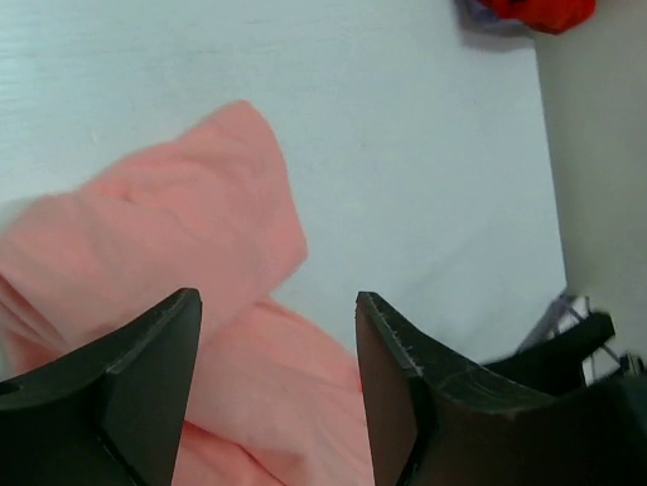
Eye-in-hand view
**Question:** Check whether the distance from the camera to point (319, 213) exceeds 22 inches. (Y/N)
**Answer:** N

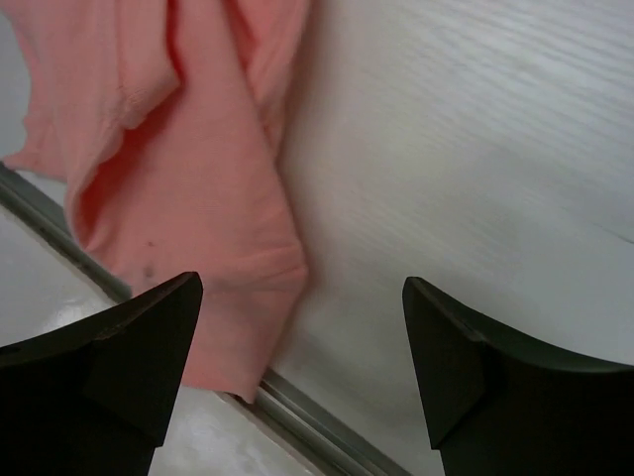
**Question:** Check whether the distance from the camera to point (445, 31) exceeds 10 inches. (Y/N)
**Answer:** N

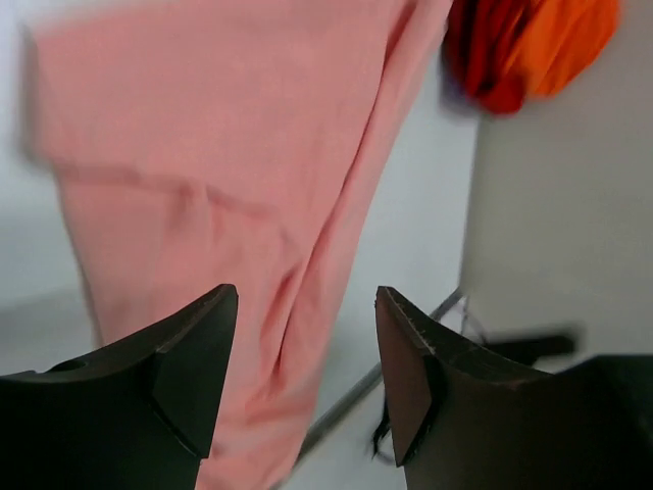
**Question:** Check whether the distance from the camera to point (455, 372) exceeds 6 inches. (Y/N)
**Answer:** N

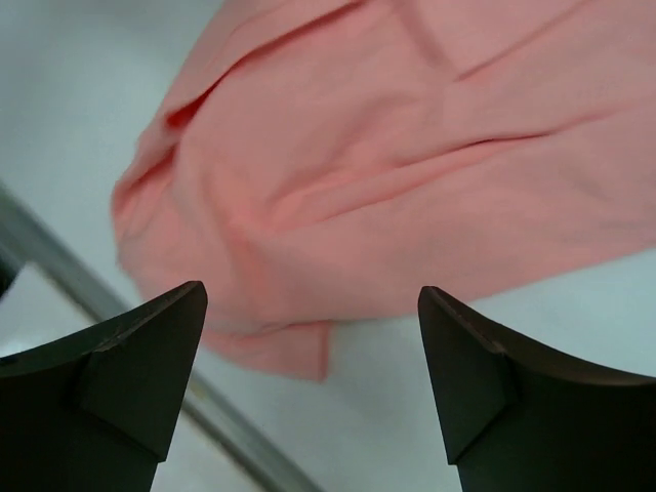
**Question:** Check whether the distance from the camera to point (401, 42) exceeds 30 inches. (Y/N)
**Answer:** N

